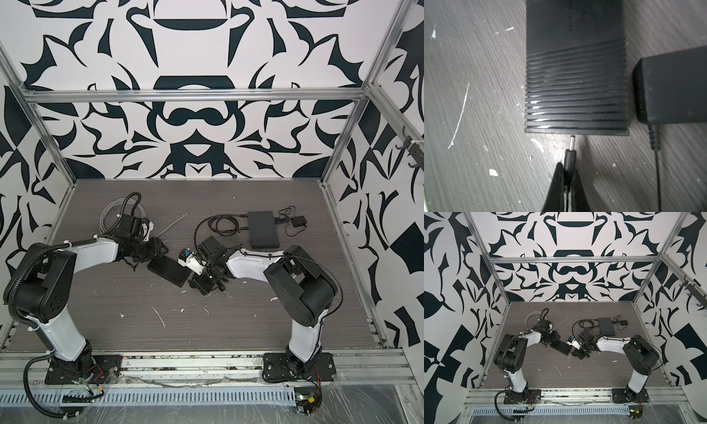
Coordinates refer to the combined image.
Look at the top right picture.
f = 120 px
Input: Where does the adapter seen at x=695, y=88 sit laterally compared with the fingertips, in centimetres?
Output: right 6 cm
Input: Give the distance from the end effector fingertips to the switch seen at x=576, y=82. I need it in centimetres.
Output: about 7 cm
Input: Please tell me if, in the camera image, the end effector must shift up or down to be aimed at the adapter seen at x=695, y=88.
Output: up
